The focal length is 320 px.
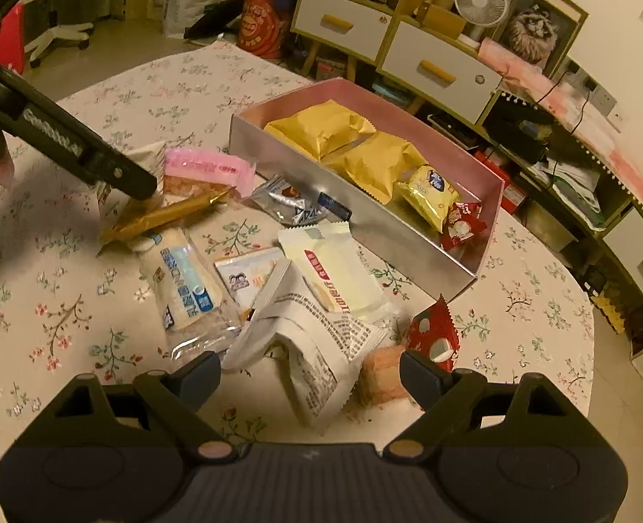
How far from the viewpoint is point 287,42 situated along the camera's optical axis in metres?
1.178

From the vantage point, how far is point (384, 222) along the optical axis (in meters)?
0.253

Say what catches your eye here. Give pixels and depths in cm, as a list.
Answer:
- small red sweet [460, 227]: 29.2 cm
- crumpled white wrapper [312, 340]: 16.2 cm
- pink packet [208, 170]: 25.6 cm
- pink-lined box [478, 262]: 24.9 cm
- floral tablecloth [72, 297]: 18.3 cm
- gold stick [164, 219]: 20.3 cm

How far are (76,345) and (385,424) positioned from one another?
0.215m

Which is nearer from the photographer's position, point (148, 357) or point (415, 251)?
point (148, 357)

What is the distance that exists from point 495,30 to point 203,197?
3.965 feet

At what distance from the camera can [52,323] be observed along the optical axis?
0.546 feet

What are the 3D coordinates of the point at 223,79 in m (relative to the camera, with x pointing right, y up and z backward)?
(-0.142, 0.272, -0.413)

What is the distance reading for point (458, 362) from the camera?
0.784ft

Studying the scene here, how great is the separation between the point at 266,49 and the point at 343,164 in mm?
1287

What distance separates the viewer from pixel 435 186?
318mm

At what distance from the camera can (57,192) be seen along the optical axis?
230mm

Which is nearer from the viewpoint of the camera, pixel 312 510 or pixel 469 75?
pixel 312 510

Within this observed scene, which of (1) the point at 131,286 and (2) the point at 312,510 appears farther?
(1) the point at 131,286

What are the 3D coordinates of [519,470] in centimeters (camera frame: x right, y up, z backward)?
(3.7, -3.7, -4.2)

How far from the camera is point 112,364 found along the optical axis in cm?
16.6

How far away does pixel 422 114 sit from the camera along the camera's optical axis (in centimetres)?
102.8

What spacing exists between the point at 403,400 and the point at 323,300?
9.1 cm
